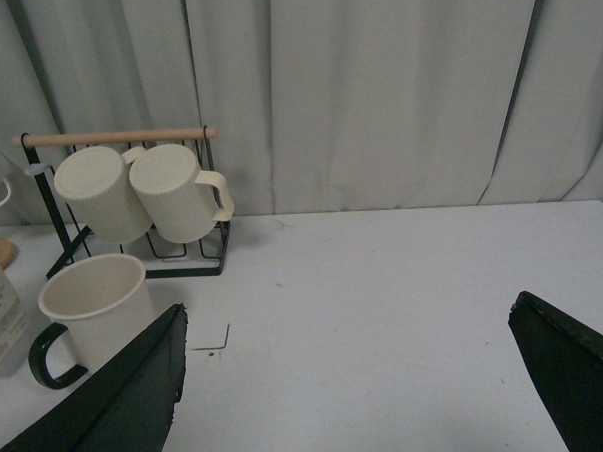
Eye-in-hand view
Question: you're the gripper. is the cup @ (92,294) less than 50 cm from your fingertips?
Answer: yes

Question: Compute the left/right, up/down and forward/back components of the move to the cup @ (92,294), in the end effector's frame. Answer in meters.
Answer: Go 0.231 m left, 0.214 m down and 0.248 m forward.

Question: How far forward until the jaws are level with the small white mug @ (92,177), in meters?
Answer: That'd be 0.313 m.

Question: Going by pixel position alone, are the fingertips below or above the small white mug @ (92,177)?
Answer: The fingertips appear below the small white mug @ (92,177) in the image.

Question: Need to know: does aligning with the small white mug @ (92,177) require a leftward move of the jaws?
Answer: yes

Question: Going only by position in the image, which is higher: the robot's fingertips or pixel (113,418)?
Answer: The robot's fingertips are higher in the image.

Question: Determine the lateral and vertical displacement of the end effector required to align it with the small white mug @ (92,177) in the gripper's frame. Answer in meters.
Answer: Move 0.232 m left and 0.107 m down.

